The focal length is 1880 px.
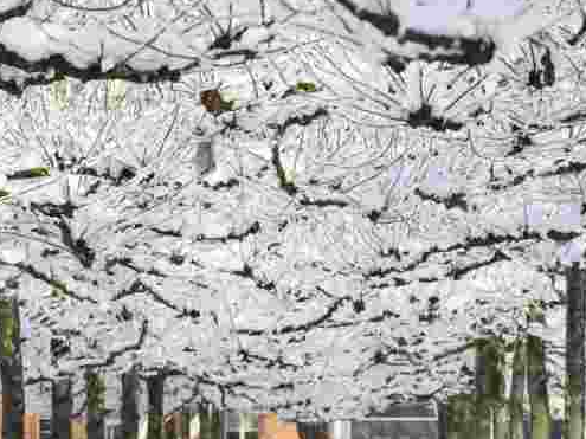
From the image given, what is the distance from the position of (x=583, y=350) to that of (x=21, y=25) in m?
10.2

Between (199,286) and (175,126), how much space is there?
259 inches

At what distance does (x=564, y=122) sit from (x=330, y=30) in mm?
5114

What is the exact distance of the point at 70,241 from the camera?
47.6 feet

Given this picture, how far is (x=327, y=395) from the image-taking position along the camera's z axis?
44.8m

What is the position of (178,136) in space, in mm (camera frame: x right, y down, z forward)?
(-773, -558, 12612)

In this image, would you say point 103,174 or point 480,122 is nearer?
point 480,122

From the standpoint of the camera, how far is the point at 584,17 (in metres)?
9.27

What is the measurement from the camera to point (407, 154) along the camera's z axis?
44.1 feet

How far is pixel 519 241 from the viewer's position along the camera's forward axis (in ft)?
56.8

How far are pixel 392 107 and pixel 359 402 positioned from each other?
42.2 m

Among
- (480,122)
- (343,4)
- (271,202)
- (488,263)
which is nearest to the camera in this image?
(343,4)

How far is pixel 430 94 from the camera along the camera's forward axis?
9801 millimetres

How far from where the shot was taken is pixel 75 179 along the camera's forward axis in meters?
13.0

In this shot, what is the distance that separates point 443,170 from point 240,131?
266 cm

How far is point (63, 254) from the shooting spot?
1615cm

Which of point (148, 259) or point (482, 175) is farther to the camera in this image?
point (148, 259)

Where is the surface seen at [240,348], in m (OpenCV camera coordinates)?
(-0.70, 1.74, 25.28)

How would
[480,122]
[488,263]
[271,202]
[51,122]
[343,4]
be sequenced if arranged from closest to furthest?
[343,4]
[480,122]
[51,122]
[271,202]
[488,263]

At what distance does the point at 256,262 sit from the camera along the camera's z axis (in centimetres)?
1857

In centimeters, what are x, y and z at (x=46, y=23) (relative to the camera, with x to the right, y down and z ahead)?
(-107, -86, 814)

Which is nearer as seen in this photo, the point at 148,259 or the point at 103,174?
the point at 103,174

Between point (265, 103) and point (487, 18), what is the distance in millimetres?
4491
